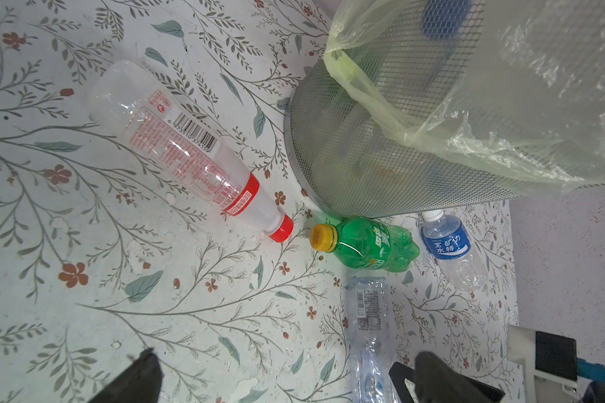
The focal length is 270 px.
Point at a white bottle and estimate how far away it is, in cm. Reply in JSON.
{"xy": [133, 105], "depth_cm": 19.6}
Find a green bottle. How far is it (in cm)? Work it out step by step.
Position in the image: (371, 245)
Endpoints: (358, 268), (370, 219)
Size in pixels = √((370 - 358)² + (268 - 219)²) = 50 px
True size ≈ 5.8 cm
Depth = focal length × true size / size in pixels = 270 × 5.8 / 50 = 31.3 cm
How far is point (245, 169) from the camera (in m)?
0.253
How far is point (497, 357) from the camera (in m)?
0.532
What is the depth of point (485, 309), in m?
0.541
